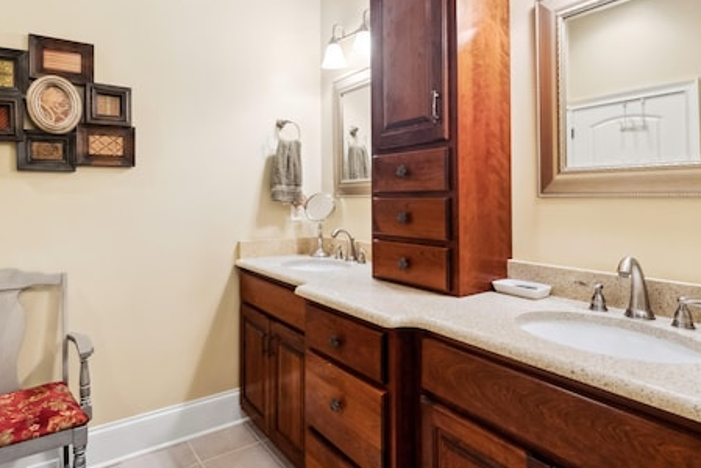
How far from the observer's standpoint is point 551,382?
0.91 meters

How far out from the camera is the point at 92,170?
189cm

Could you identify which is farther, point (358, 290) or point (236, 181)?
point (236, 181)

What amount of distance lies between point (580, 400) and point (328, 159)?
199cm

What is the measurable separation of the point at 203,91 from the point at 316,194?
0.87m

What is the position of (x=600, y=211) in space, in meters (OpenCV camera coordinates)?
(0.81, -0.08, 1.33)

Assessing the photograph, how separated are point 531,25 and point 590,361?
118 centimetres

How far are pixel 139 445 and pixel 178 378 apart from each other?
1.10ft

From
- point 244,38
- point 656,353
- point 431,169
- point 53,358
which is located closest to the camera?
point 656,353

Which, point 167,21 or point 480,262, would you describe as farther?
point 167,21

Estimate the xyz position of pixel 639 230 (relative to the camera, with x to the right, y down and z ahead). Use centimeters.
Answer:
(87, -2, 125)

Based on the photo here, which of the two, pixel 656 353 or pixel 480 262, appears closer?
pixel 656 353

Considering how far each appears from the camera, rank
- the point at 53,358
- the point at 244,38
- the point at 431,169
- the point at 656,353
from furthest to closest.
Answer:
1. the point at 244,38
2. the point at 53,358
3. the point at 431,169
4. the point at 656,353

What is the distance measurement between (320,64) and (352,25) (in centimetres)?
37

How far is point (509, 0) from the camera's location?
148 cm

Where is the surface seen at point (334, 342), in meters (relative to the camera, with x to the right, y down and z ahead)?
(-0.06, 0.36, 1.43)

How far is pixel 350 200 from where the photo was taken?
2.39m

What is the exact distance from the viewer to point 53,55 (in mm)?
1739

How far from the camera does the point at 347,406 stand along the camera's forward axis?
1.39 meters

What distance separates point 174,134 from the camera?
209 cm

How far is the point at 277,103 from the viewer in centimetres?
242

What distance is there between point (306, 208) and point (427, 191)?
1.15 metres

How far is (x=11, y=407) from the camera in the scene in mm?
1514
